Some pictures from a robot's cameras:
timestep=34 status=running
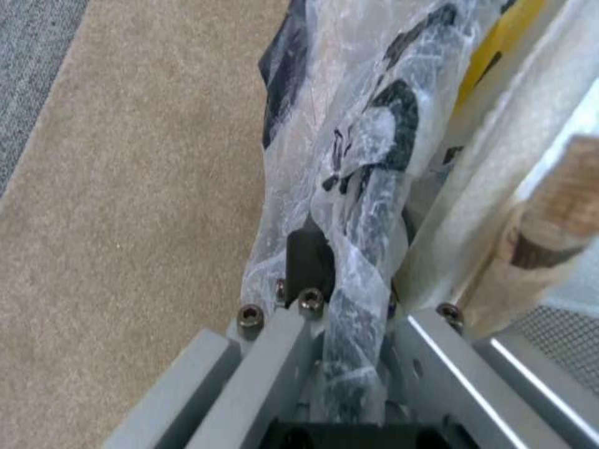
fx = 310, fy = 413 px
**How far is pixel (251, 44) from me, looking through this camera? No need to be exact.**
around 0.42 m

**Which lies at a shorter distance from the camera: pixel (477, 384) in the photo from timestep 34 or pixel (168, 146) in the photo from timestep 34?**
pixel (477, 384) in the photo from timestep 34

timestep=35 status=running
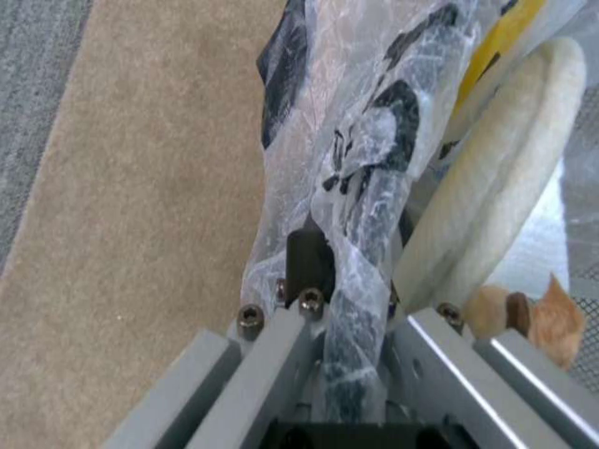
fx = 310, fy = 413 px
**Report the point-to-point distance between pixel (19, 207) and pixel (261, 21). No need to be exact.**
around 0.38 m

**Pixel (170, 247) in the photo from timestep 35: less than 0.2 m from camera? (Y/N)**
N

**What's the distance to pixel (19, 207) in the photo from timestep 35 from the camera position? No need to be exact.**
around 0.40 m

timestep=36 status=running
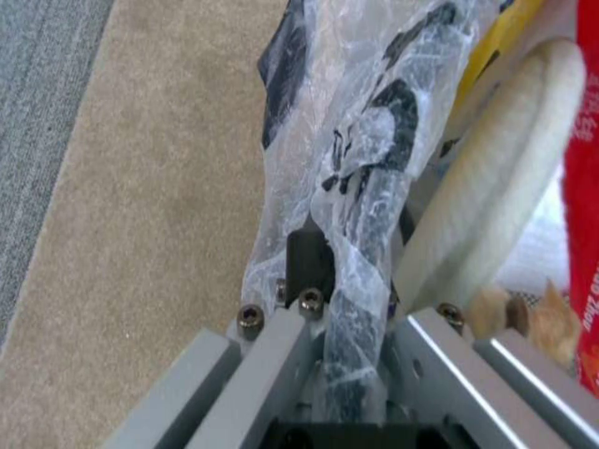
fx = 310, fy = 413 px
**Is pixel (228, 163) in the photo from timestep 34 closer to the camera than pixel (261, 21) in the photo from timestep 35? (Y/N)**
Y

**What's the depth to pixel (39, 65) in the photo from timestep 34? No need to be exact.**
around 0.41 m

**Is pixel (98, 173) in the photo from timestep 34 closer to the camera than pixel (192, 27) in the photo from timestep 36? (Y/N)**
Y

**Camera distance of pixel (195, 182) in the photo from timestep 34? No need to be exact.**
around 0.38 m

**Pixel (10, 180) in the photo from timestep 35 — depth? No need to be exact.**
around 0.40 m

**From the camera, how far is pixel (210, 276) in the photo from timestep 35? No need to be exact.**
around 0.39 m

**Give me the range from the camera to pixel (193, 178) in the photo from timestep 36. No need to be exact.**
around 0.43 m

